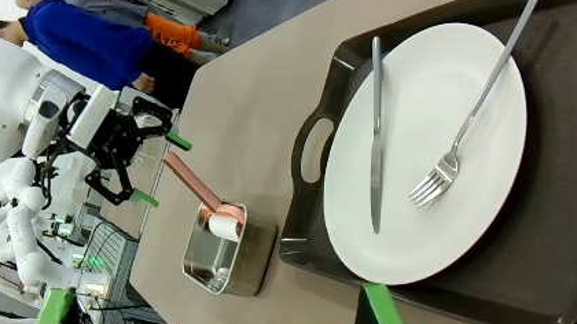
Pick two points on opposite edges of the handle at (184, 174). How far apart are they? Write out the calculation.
Actual size ~ 10.5 cm
Opposite edges: (165, 155), (218, 207)
Size in the image = sqrt((218 - 165)**2 + (207 - 155)**2) = 74 px
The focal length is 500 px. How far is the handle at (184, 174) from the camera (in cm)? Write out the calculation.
Depth = focal length * actual size / size in the image = 500 * 10.5 / 74 = 70.9 cm
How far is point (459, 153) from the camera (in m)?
0.404
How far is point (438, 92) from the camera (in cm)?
44.5
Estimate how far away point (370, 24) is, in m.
0.625
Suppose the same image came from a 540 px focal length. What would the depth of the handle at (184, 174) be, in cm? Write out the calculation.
Depth = focal length * actual size / size in the image = 540 * 10.5 / 74 = 76.6 cm
